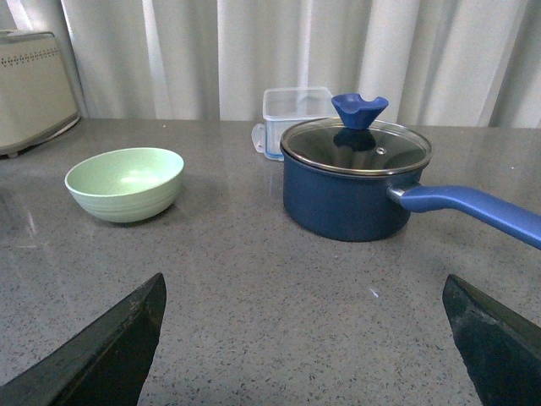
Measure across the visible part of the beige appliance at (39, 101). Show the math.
True span ~ 21.1 cm
Edge pixels: (39, 32), (39, 142)
Span in pixels = 142 - 32 = 110 px
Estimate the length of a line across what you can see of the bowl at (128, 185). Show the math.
True span ~ 12.5 cm
Edge pixels: (65, 185), (180, 185)
Span in pixels = 180 - 65 = 115 px
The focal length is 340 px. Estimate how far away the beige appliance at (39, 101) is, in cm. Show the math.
Depth = focal length * true span / span in pixels = 340 * 21.1 / 110 = 65.2 cm
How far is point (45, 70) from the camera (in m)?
0.649
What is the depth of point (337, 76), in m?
0.703
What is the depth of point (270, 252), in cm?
36.1
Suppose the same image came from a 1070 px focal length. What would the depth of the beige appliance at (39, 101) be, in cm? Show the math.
Depth = focal length * true span / span in pixels = 1070 * 21.1 / 110 = 205.2 cm
